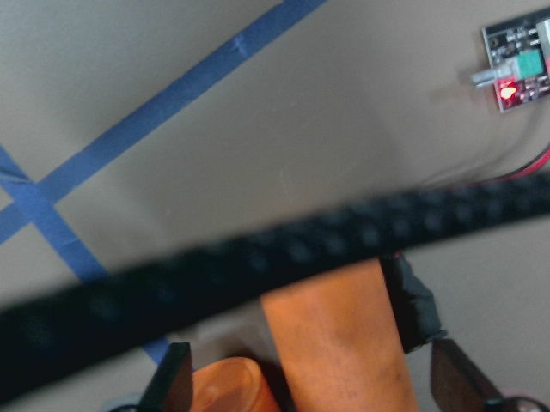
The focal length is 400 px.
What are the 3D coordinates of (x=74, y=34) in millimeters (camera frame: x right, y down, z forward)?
(-76, -64, 148)

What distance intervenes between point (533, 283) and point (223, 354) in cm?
14.9

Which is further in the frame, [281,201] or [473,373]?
[281,201]

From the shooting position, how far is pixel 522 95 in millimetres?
171

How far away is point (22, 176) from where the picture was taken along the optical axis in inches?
5.98

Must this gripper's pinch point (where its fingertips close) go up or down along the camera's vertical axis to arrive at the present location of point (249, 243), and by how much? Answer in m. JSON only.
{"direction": "up", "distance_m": 0.042}

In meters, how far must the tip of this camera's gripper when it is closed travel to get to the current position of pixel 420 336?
0.046

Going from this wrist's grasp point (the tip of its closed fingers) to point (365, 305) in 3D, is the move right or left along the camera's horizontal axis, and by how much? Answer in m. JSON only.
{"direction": "right", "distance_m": 0.018}

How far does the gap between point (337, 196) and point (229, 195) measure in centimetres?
4.6

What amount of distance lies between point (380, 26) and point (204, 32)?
7.1 cm

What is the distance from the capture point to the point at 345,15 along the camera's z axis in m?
0.161

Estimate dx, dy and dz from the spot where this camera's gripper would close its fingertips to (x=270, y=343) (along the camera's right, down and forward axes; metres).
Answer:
(-0.016, 0.002, 0.014)

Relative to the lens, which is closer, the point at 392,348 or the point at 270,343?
the point at 392,348

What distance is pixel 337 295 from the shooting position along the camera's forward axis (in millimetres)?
135

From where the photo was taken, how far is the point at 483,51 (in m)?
0.169

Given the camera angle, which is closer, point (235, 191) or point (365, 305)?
point (365, 305)

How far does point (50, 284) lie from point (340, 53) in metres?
0.149

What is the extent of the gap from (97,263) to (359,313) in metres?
0.104

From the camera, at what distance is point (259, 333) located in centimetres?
17.3

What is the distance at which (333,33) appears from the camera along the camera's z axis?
161 millimetres

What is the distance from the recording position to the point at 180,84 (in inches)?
6.12

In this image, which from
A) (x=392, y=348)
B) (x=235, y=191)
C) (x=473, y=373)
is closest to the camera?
(x=473, y=373)

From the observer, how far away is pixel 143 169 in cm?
15.8

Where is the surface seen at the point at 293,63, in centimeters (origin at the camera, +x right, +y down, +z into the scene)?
(0.6, -5.8, 16.0)

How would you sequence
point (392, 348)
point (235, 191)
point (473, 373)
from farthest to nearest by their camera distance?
point (235, 191), point (392, 348), point (473, 373)

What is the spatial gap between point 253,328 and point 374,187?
8.0 cm

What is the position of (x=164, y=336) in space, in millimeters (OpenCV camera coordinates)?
(-47, 54, 167)
